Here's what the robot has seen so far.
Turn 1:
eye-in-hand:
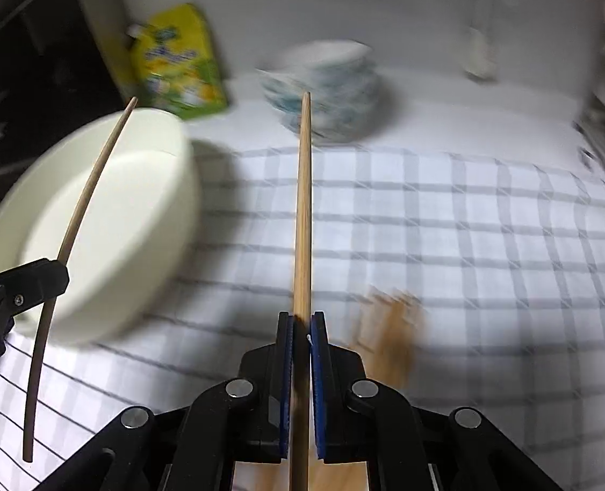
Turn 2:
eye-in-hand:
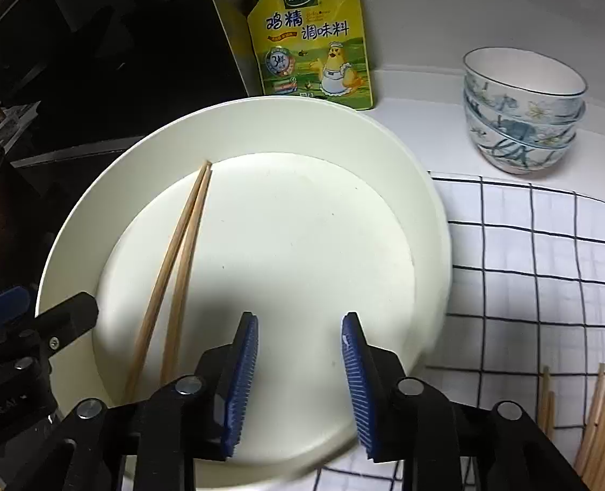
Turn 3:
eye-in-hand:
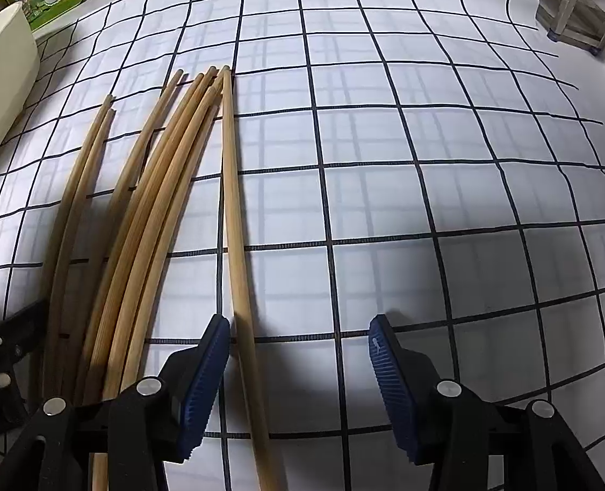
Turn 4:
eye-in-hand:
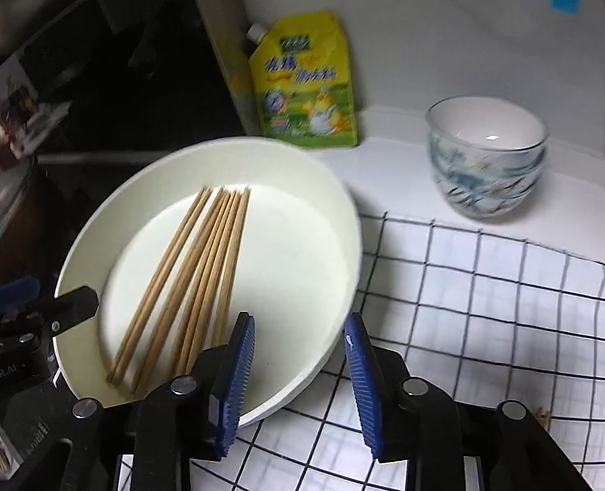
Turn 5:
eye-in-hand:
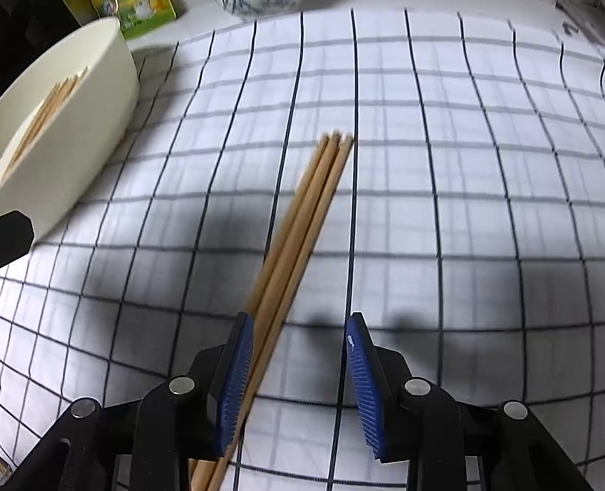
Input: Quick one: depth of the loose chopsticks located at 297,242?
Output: 0.180 m
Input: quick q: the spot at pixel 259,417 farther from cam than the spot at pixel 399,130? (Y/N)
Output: N
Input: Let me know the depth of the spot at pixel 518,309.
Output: 0.143 m
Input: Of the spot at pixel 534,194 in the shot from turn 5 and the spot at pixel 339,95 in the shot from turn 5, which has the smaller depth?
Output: the spot at pixel 534,194 in the shot from turn 5
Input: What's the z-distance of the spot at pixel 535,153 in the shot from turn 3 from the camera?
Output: 0.151 m
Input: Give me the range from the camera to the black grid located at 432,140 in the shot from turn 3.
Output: 0.157 m
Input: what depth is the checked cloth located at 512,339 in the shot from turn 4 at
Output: 0.234 m
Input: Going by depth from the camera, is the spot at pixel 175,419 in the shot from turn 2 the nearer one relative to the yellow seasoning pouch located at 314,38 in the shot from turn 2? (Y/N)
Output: Y
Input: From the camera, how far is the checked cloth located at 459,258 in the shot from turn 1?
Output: 0.258 m
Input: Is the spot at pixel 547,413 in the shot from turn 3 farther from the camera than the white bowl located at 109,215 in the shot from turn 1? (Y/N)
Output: N
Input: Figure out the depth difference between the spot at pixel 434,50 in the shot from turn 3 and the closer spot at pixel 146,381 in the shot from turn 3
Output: 0.109 m
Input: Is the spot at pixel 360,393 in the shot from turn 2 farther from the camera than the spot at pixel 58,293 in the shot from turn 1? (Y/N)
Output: N
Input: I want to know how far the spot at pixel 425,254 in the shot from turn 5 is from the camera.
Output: 0.167 m
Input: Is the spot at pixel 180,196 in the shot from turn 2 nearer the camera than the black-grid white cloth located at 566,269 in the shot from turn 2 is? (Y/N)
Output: N
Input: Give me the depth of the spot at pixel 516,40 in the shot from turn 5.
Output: 0.195 m
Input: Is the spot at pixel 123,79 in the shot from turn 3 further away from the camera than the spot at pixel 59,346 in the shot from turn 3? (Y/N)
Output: Y
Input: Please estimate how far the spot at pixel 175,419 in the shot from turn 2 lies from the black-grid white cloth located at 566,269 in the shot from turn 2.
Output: 0.285 m
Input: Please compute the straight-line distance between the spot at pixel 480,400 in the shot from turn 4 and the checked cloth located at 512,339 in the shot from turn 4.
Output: 0.062 m
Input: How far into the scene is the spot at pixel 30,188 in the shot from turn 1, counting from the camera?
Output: 0.326 m
